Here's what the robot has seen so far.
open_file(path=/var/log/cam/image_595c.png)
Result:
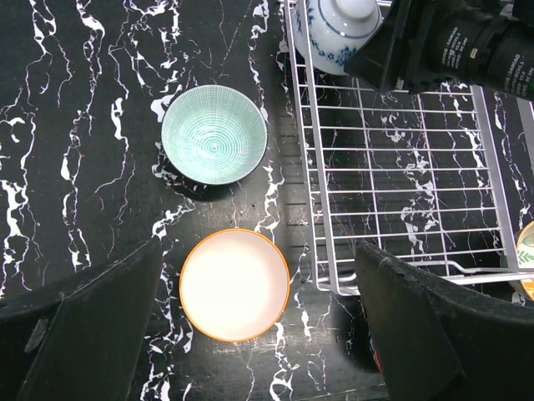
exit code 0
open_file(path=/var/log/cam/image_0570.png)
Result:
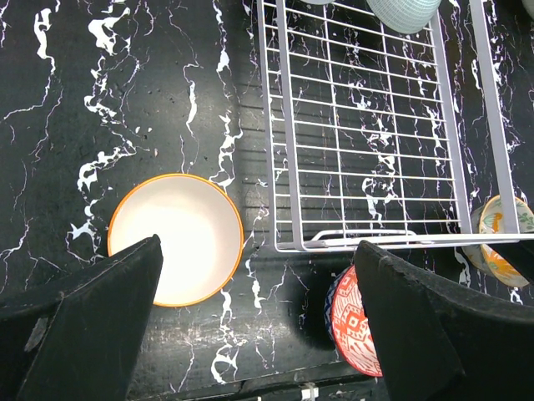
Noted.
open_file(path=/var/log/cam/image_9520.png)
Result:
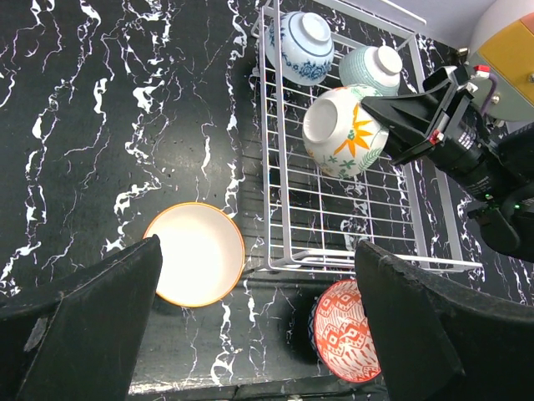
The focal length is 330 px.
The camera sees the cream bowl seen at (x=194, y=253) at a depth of 0.38 m.
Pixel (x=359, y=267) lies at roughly 0.14 m from the camera.
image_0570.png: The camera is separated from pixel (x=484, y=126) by 0.52 m.
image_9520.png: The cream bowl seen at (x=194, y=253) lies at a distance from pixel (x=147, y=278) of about 0.25 m.
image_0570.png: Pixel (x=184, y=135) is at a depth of 0.34 m.
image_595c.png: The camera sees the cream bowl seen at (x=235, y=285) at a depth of 0.36 m.
